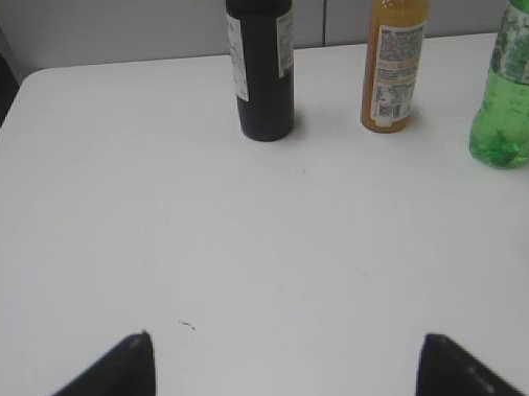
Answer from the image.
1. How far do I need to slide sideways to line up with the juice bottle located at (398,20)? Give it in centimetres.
Right: 10.2 cm
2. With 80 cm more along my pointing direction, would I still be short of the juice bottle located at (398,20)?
No
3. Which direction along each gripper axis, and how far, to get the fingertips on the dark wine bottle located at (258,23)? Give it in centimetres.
Left: 1.9 cm / up: 8.9 cm / forward: 38.3 cm
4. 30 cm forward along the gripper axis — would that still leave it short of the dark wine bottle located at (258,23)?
Yes
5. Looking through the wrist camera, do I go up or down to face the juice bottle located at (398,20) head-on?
Up
